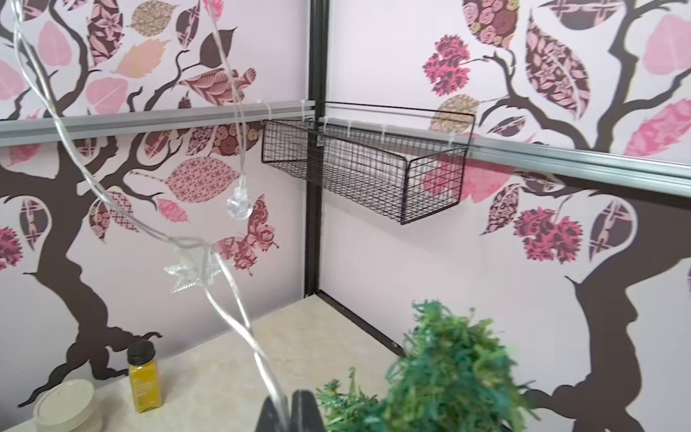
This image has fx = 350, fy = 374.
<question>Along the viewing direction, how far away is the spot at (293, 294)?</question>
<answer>95.0 cm</answer>
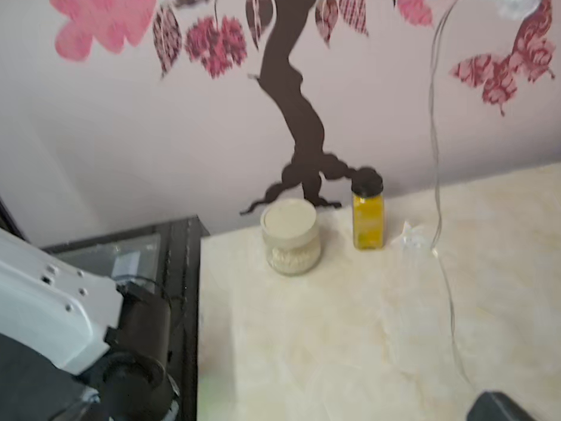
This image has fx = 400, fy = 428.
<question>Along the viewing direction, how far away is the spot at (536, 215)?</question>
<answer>61.3 cm</answer>
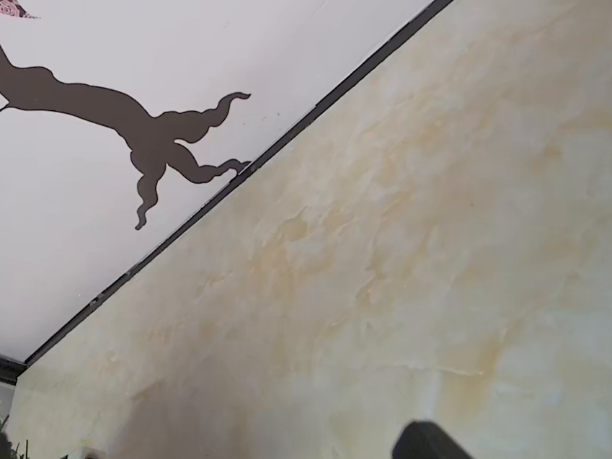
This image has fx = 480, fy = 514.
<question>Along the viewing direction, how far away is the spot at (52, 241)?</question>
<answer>65.8 cm</answer>
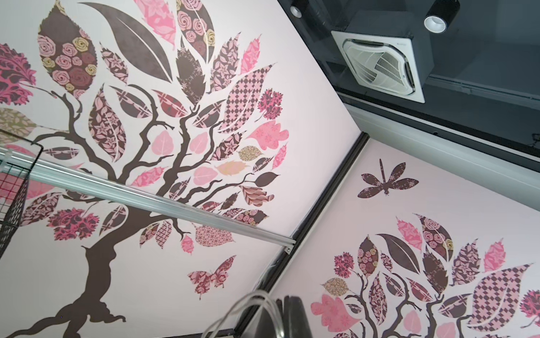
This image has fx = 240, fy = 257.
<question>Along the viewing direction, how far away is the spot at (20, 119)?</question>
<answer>41.4 cm</answer>
